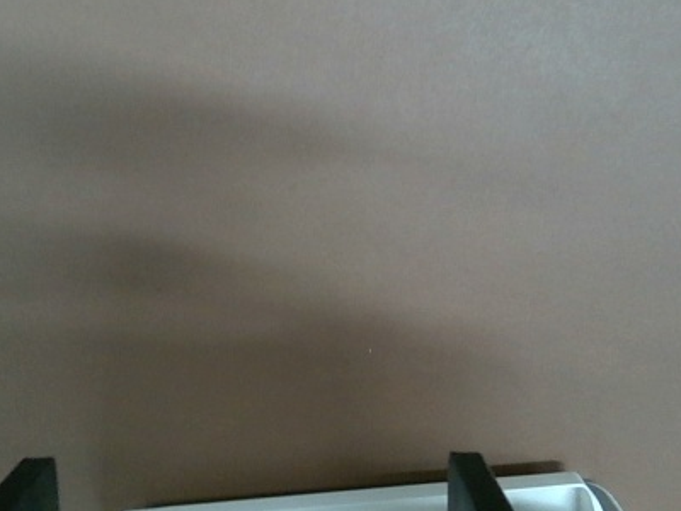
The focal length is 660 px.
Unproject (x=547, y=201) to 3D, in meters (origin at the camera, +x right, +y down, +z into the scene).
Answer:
(0.102, -0.027, 0.331)

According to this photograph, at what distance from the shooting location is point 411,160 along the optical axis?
1.051 feet

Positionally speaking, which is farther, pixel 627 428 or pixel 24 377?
pixel 627 428

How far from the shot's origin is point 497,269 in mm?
340

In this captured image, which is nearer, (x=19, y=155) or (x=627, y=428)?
(x=19, y=155)

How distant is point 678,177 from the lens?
1.091ft

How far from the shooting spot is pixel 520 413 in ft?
1.199

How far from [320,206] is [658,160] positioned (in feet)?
0.545

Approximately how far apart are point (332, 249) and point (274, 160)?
0.174 ft

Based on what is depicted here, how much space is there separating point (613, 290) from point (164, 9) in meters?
0.262

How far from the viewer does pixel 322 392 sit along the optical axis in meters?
0.354

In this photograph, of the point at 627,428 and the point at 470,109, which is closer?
the point at 470,109

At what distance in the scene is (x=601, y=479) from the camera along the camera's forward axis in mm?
381

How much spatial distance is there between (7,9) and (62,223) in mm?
103

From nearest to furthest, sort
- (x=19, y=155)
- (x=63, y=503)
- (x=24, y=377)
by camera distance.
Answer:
(x=19, y=155)
(x=24, y=377)
(x=63, y=503)

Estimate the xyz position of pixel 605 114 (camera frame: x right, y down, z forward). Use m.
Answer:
(0.127, -0.068, 0.320)

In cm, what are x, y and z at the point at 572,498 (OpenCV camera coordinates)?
(12.0, 12.5, 35.5)

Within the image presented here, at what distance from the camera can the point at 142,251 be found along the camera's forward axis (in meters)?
0.324

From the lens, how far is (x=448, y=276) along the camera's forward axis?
0.340 meters

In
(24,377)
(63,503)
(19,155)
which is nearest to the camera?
(19,155)

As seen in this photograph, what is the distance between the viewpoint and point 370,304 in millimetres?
341

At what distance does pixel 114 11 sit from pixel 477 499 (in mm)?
259
